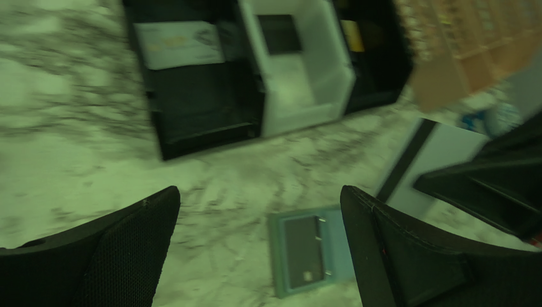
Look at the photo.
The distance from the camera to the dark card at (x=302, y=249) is 36.2 centimetres.
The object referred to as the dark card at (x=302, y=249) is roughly 8.5 centimetres long.
